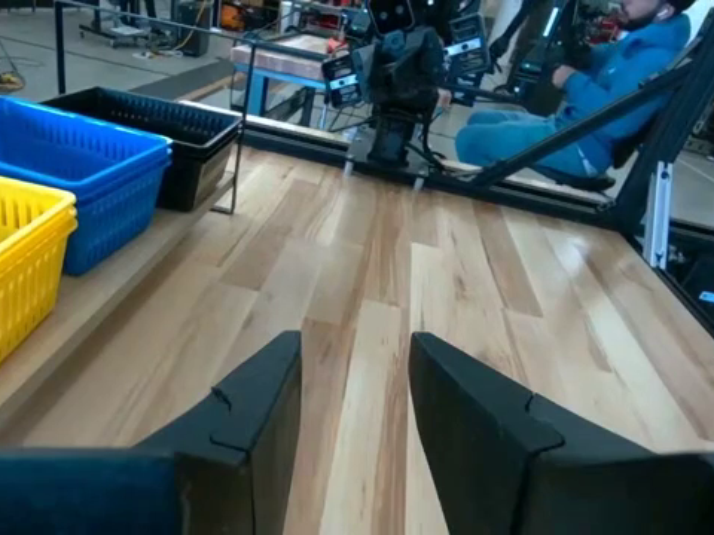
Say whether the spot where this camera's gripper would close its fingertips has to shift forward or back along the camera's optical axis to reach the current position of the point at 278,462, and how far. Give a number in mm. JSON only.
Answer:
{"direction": "back", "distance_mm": 36}

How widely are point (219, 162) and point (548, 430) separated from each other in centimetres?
41.9

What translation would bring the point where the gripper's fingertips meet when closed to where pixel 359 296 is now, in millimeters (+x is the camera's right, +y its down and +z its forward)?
(0, 6, 332)

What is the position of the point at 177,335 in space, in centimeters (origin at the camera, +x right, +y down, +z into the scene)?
(-13.1, 5.0, 34.3)

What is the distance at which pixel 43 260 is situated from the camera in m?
0.236

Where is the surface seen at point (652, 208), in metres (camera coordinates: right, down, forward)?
(0.412, -0.082, 0.705)

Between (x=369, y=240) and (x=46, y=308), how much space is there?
35.0cm

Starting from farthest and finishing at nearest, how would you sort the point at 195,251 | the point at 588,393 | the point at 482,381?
the point at 195,251
the point at 588,393
the point at 482,381

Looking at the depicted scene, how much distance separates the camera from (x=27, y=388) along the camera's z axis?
232 millimetres

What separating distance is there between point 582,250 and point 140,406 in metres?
0.581

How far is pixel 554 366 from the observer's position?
0.418 m

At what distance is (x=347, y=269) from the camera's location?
0.480 meters

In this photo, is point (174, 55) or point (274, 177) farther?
point (174, 55)

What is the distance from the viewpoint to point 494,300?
0.492 meters

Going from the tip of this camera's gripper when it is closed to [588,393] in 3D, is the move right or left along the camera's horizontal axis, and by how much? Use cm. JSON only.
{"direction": "right", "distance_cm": 18.2}

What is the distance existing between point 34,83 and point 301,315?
12.674 feet

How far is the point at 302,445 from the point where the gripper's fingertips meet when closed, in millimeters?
201

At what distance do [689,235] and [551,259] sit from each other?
26.7cm

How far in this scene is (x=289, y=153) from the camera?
748mm

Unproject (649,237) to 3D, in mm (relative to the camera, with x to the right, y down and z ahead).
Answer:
(405, -42, 698)

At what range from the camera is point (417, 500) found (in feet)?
0.902

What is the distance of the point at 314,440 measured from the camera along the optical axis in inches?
11.53

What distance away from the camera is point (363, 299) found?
17.37 inches

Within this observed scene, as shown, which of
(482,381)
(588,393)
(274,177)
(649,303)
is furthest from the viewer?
(274,177)

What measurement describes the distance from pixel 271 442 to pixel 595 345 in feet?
1.516

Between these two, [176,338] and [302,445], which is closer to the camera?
[302,445]
